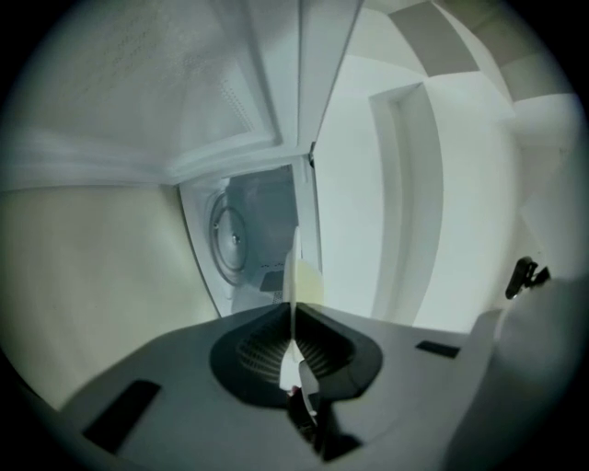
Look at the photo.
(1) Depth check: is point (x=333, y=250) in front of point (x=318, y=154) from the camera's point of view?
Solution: nope
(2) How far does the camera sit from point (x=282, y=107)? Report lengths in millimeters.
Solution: 88 mm
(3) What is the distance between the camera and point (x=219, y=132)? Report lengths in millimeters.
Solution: 116 mm
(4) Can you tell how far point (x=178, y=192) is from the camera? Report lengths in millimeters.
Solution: 214 mm
